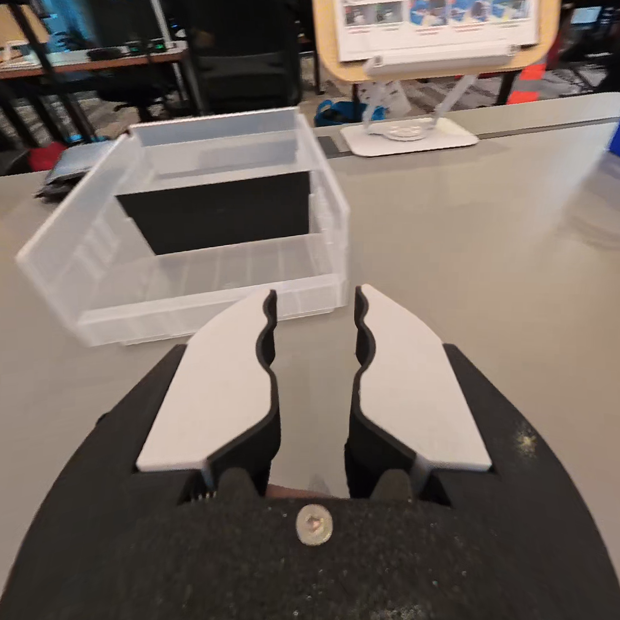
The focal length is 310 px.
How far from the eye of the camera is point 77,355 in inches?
10.73

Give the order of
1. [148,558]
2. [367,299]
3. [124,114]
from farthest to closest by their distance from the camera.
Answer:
[124,114], [367,299], [148,558]

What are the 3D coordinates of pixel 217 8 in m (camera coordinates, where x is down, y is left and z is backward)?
(-1.313, 0.400, -1.355)

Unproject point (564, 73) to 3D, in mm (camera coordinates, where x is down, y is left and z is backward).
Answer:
(-2699, -2907, -3427)

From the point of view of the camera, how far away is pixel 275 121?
1.318 feet

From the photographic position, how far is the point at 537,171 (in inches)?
17.51

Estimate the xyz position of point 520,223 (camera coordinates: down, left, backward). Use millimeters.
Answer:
(-103, -251, -357)

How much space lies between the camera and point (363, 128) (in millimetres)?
618

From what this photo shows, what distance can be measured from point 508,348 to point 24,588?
28.0 cm

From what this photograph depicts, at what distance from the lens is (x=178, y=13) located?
1.362 meters

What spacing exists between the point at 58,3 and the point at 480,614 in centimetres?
758.8

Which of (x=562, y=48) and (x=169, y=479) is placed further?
(x=562, y=48)

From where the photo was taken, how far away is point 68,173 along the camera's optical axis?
0.471 m

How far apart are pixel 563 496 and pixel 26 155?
1371 mm

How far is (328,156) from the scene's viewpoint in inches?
21.45

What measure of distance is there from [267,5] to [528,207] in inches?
63.00

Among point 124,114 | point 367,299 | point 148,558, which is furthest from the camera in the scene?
point 124,114

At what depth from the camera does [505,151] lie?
505mm

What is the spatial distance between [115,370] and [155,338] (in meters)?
0.041

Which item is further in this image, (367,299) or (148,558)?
(367,299)

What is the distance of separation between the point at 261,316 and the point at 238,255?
26.4 cm

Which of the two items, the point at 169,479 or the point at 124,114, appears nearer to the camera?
the point at 169,479

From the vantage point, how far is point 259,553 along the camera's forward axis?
4.6 cm
